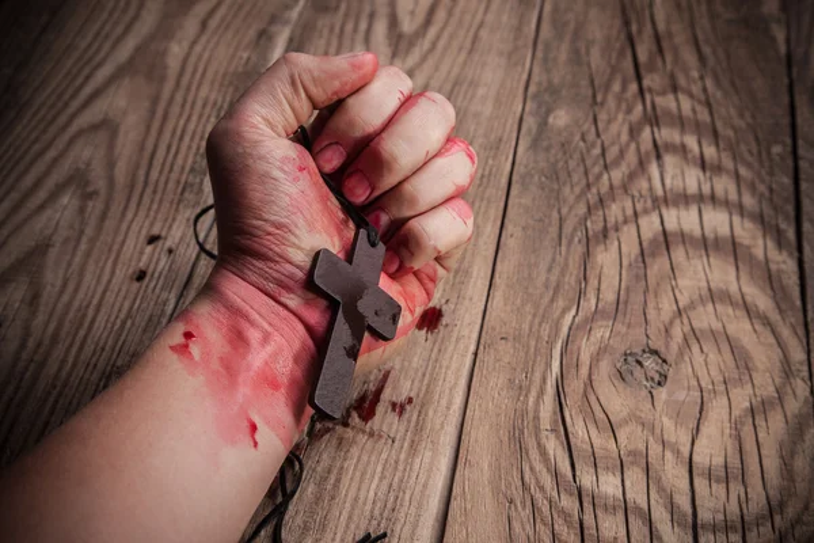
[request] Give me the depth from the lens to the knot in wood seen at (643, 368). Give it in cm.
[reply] 34.5 cm
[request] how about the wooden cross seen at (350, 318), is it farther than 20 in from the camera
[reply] no
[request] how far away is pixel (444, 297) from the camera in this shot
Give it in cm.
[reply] 36.1 cm
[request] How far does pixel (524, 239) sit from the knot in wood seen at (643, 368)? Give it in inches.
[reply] 2.9 in
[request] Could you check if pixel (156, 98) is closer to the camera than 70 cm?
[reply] yes
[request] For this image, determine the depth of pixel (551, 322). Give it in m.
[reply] 0.355 m
